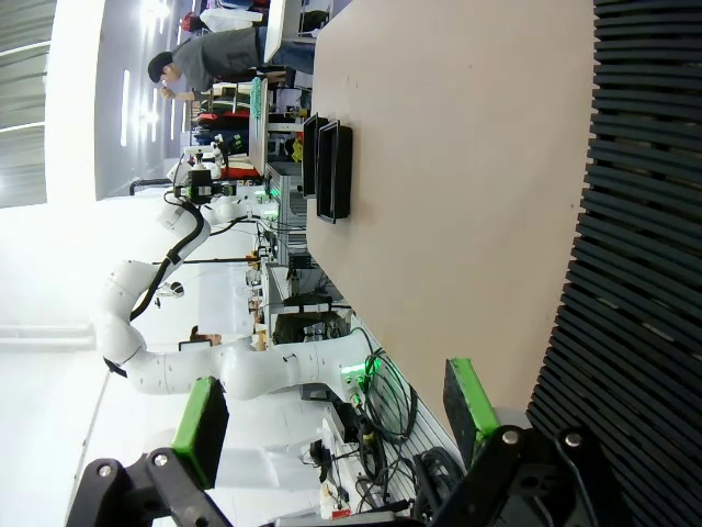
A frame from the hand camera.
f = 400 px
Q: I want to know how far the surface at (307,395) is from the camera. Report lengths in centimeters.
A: The surface at (307,395) sits about 388.6 centimeters away.
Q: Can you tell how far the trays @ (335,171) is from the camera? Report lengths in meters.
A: Roughly 0.713 meters from the viewpoint.
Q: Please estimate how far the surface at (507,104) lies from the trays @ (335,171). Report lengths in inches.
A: They're about 17.4 inches apart.
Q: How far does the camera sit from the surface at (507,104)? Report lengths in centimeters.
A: Somewhere near 30.4 centimeters.
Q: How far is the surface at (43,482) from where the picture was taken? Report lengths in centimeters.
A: 217.0 centimeters or so.
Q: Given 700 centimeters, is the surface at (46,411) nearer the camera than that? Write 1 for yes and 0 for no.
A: 1
